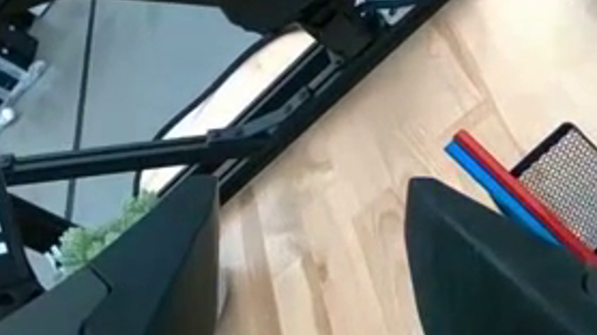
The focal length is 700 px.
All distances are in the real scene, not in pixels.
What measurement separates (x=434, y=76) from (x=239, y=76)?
0.290 meters

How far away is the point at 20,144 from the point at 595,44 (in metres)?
4.051

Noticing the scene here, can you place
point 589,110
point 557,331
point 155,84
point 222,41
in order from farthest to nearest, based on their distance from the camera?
point 155,84
point 222,41
point 589,110
point 557,331

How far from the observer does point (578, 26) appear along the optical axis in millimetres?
492

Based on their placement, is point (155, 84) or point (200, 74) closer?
point (200, 74)

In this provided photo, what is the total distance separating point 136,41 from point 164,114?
2.682 ft

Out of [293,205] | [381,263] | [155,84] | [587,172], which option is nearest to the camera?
[587,172]

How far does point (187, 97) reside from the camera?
8.923ft

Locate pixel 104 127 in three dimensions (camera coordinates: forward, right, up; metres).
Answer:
(3.219, -0.925, 0.190)

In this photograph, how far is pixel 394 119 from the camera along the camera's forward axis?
1.931ft

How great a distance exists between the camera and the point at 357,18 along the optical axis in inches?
24.28

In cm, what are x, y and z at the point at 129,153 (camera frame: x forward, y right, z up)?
(65.9, -16.3, 1.4)

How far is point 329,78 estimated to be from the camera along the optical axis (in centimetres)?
65.0

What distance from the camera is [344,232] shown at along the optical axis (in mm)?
574

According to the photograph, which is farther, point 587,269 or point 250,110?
point 250,110

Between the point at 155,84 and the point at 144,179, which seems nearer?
the point at 144,179

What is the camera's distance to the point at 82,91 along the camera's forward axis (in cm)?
370.5

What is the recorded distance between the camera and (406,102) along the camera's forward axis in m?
0.587

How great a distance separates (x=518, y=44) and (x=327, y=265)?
8.90 inches

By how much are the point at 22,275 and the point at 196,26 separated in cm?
279.1

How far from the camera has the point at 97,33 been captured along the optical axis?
4041 mm

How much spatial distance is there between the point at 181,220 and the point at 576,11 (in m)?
0.478

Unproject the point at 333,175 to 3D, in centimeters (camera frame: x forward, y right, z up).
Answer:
(61.4, 2.9, -0.5)
